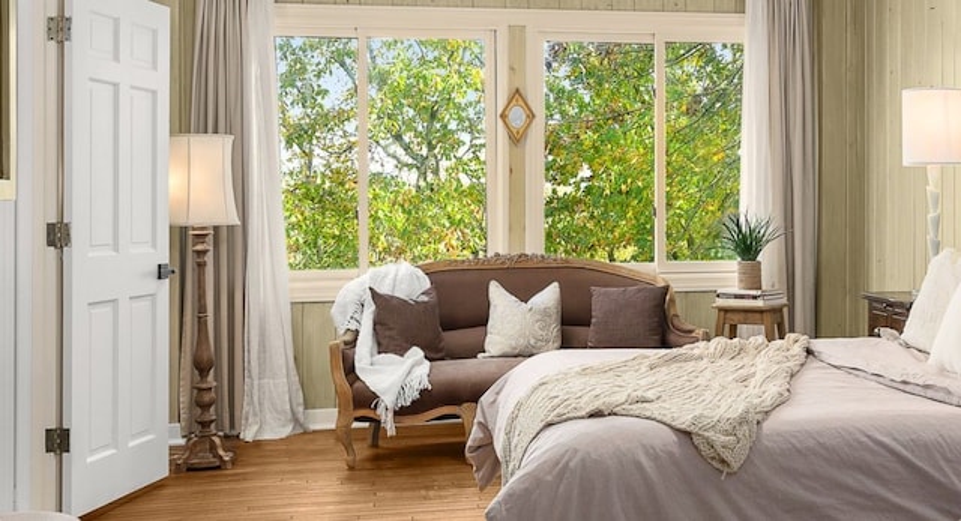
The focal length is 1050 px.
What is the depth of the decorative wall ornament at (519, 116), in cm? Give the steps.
Endpoints: (517, 87), (516, 144)
Physical span ≈ 33.3 cm
Apparent span = √((517 - 516)² + (144 - 87)²) = 57 px
Depth = focal length × physical span / apparent span = 1050 × 33.3 / 57 = 613.4 cm
